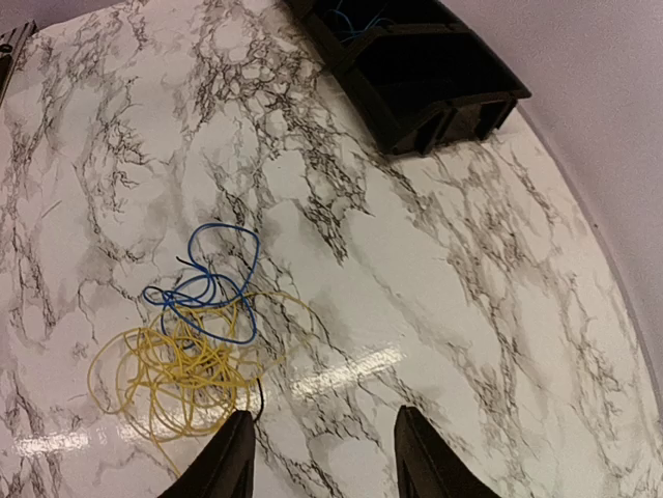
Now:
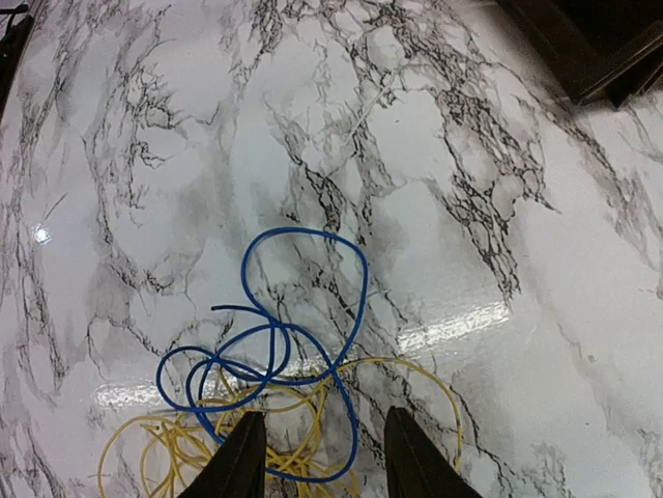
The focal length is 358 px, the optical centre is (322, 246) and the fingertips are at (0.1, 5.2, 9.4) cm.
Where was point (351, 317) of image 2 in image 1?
[250, 271]
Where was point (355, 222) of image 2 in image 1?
[253, 221]
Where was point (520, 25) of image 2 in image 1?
[357, 108]
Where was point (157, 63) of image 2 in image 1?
[130, 120]
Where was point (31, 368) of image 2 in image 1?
[23, 324]
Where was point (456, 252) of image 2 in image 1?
[309, 237]
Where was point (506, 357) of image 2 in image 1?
[340, 292]
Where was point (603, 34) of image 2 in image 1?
[407, 111]
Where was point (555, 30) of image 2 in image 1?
[376, 112]
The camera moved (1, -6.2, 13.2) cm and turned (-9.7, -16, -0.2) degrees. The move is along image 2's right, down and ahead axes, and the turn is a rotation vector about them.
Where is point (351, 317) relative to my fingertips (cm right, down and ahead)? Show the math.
Same point in image 1: (250, 271)
Lens distortion: small
Without the rotation = (250, 271) rotated by (9.7, 16, 0.2) degrees = (351, 210)
Disparity in y = 210 − 317 = -107 px
Pixels from centre = 210 − 246 = -36 px
Depth = (focal length × move down − pixels from centre × move ahead) ÷ disparity = (358 × (-6.2) − (-36) × 13.2) ÷ (-107) = (-2219.6 − (-475.2)) ÷ (-107) = -1744.4 ÷ (-107) = 16.3 cm
Right of the camera = (x − centre x) × depth ÷ focal length = (351 − 322) × 16.3 ÷ 358 = 1.3 cm
Down from the camera = (y − centre y) × depth ÷ focal length = (317 − 246) × 16.3 ÷ 358 = 3.2 cm
Offset = (right, down, depth) − fingertips = (1.3, 3.2, 16.3) − (0.1, 5.2, 9.4) = (1.2, -2.0, 6.9) cm
Would closing now pinch that exact spot? no
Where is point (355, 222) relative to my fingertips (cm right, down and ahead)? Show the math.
Same point in image 1: (253, 221)
Lens distortion: small
Without the rotation = (253, 221) rotated by (9.7, 16, 0.2) degrees = (354, 159)
Disparity in y = 159 − 222 = -63 px
Pixels from centre = 159 − 246 = -87 px
Depth = (focal length × move down − pixels from centre × move ahead) ÷ disparity = (358 × (-6.2) − (-87) × 13.2) ÷ (-63) = (-2219.6 − (-1148.4)) ÷ (-63) = -1071.2 ÷ (-63) = 17.0 cm
Right of the camera = (x − centre x) × depth ÷ focal length = (355 − 322) × 17.0 ÷ 358 = 1.6 cm
Down from the camera = (y − centre y) × depth ÷ focal length = (222 − 246) × 17.0 ÷ 358 = -1.1 cm
Offset = (right, down, depth) − fingertips = (1.6, -1.1, 17.0) − (0.1, 5.2, 9.4) = (1.5, -6.3, 7.6) cm
Would closing now pinch that exact spot? no
